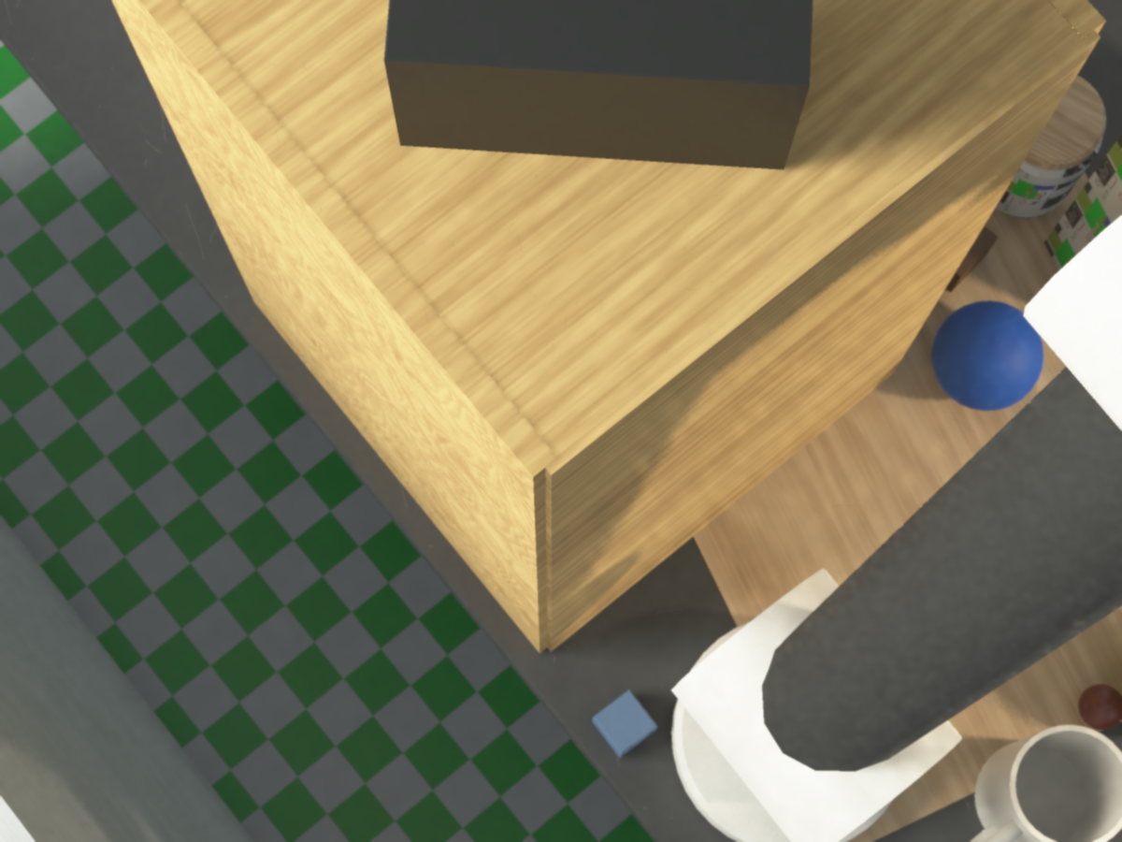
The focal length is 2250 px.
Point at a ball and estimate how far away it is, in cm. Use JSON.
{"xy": [986, 355], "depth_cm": 132.0}
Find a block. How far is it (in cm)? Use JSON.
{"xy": [625, 723], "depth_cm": 131.0}
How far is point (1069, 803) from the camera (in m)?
1.32
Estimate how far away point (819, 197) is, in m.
0.84
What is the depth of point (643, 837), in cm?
205.6
